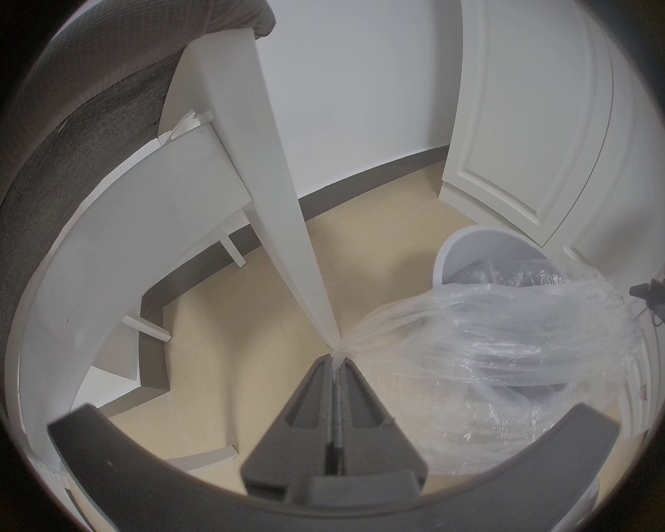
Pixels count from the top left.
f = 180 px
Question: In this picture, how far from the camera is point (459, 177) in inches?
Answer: ~18.7 inches.

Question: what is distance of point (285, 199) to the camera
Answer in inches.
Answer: ~3.7 inches.

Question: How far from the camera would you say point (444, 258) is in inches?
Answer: ~6.9 inches.

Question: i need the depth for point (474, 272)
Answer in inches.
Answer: ~8.4 inches.

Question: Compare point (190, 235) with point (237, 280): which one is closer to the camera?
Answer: Point (190, 235).

